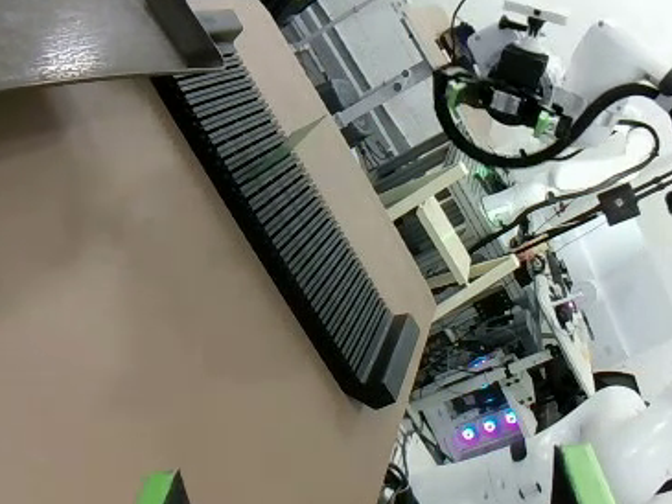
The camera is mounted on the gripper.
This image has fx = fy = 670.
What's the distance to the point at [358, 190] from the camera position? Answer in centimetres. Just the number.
101.3
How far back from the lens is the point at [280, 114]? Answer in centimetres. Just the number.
88.5
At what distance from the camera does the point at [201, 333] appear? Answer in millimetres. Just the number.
557
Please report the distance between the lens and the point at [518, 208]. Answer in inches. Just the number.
98.5
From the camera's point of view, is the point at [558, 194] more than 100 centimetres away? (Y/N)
Y
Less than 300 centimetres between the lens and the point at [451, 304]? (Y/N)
Y
